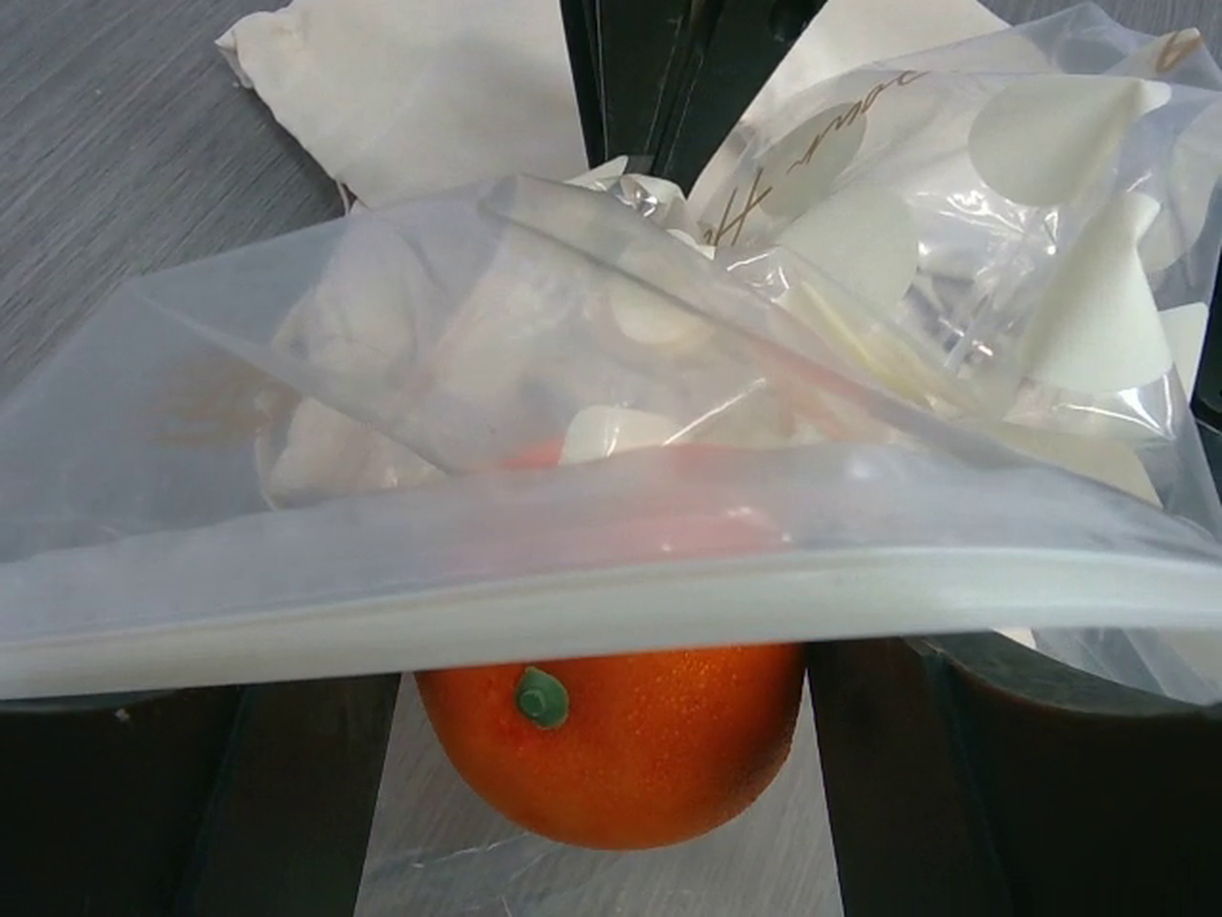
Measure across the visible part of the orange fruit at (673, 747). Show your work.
True span ~ 5.6 cm
Edges: (454, 766), (791, 738)
Apparent span = sqrt((791 - 454)**2 + (766 - 738)**2) = 338 px
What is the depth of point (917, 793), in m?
0.085
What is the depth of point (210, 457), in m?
0.233
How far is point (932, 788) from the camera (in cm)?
8.1
